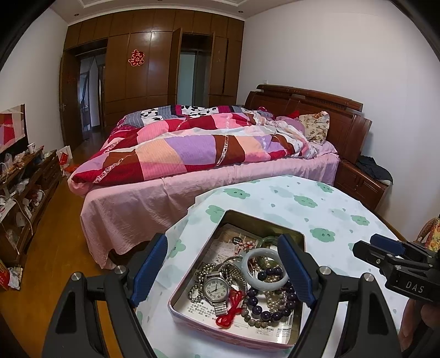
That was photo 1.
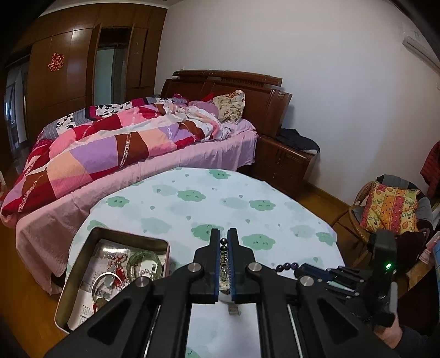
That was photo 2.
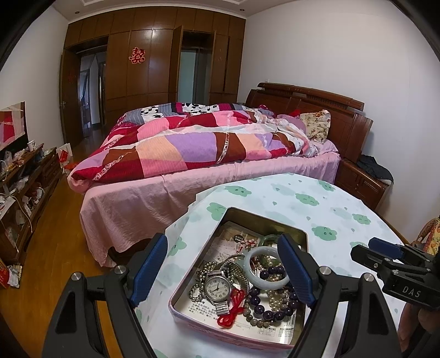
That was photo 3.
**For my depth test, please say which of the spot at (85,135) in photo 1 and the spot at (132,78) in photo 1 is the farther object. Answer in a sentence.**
Between the spot at (85,135) in photo 1 and the spot at (132,78) in photo 1, the object deeper in the scene is the spot at (85,135) in photo 1.

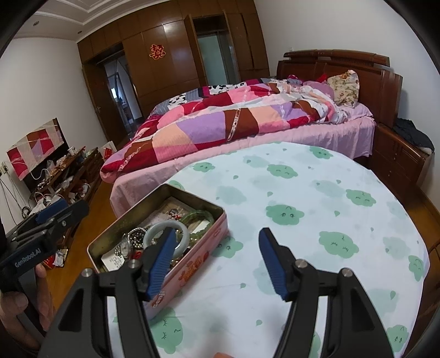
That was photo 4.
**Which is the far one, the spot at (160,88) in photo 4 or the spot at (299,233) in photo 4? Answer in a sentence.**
Of the spot at (160,88) in photo 4 and the spot at (299,233) in photo 4, the camera is farther from the spot at (160,88) in photo 4.

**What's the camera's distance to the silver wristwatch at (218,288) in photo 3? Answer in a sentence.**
Seen from the camera, the silver wristwatch at (218,288) in photo 3 lies at a depth of 0.19 metres.

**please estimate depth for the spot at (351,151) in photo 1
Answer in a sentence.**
In camera coordinates, the spot at (351,151) in photo 1 has a depth of 1.24 metres.

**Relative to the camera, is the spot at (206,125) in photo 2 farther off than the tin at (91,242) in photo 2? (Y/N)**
Y.

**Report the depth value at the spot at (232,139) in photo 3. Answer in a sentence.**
The spot at (232,139) in photo 3 has a depth from the camera of 0.94 metres.

